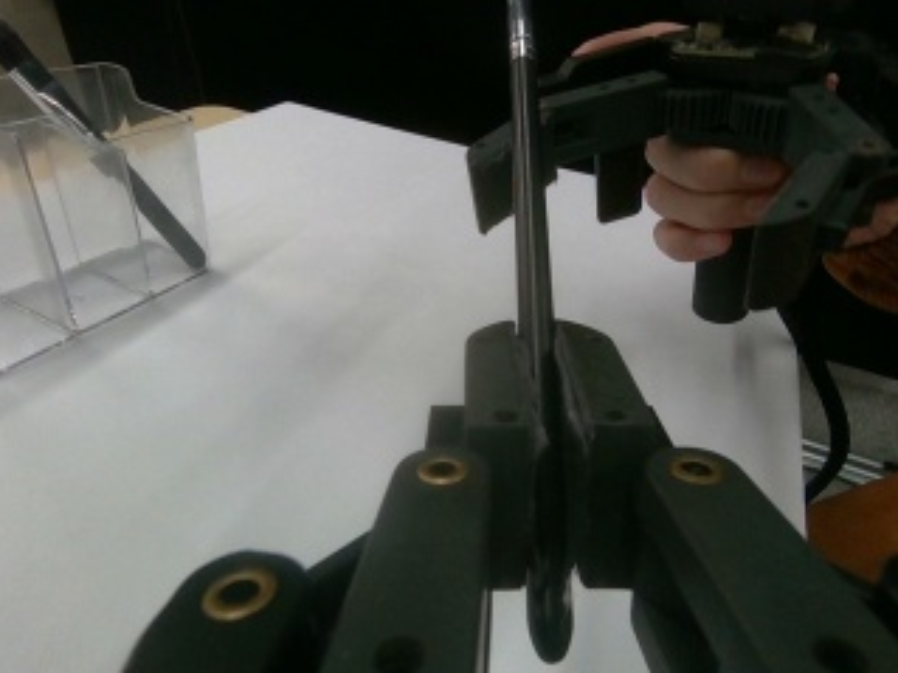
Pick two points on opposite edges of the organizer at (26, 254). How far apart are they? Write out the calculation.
Real size ≈ 11.7 cm
Opposite edges: (21, 90), (54, 344)
Apparent size = √((54 - 21)² + (344 - 90)²) = 256 px
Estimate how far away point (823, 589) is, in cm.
5.3
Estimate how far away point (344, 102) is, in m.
1.165
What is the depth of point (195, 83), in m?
1.289
